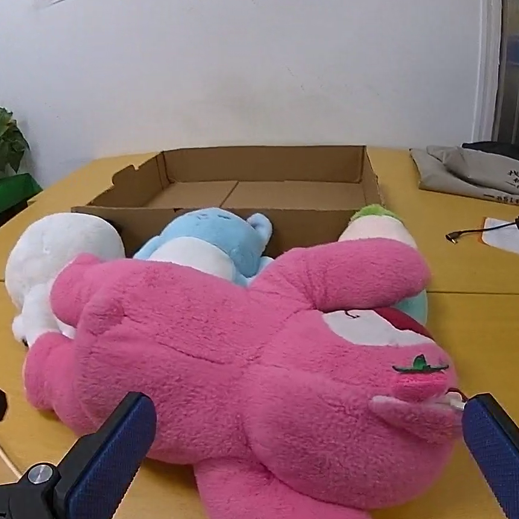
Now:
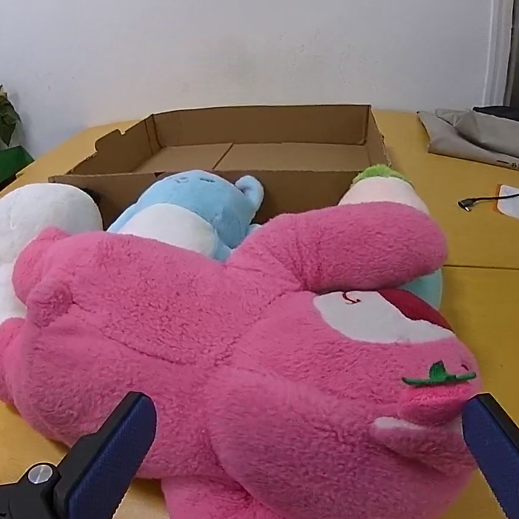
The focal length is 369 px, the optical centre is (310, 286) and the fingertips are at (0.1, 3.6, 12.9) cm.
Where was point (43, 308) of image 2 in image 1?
[99, 319]
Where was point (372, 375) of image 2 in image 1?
[370, 368]
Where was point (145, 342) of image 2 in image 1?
[191, 347]
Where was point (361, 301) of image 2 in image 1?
[360, 317]
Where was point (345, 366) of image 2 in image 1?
[349, 362]
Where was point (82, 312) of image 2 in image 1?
[134, 323]
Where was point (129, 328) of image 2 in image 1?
[176, 335]
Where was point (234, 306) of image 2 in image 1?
[260, 320]
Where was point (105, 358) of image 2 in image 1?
[157, 359]
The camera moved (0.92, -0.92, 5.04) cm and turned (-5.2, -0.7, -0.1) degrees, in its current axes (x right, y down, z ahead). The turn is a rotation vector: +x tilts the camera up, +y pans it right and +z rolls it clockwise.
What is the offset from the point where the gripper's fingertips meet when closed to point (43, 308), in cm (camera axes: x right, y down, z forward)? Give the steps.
Same point in image 1: (99, 319)
Lens distortion: too large to triangulate
Depth ≈ 15.1 cm
Right of the camera ≈ -13.5 cm
Down from the camera ≈ 1.2 cm
Offset = (right, down, depth) - fingertips = (-13.5, 1.2, 15.1) - (0.1, 3.6, 12.9) = (-13.6, -2.4, 2.2) cm
Between the fingers? no
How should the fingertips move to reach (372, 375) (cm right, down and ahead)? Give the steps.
Same point in image 1: (370, 368)
Lens distortion: small
Without the rotation = (370, 368) rotated by (5.2, 0.7, 0.1) degrees = (374, 334)
Disparity in y = 334 - 375 = -41 px
Pixels from centre = 334 - 286 = 48 px
Depth = (focal length · move down - pixels from centre · move ahead) / disparity = (369 · (-0.92) - 48 · 5.04) / (-41) = (-339.48 - 241.92) / (-41) = -581.4 / (-41) = 14.2 cm
Right of the camera ≈ 2.5 cm
Down from the camera ≈ 3.6 cm
Offset = (right, down, depth) - fingertips = (2.5, 3.6, 14.2) - (0.1, 3.6, 12.9) = (2.4, 0.0, 1.3) cm
Between the fingers? maybe
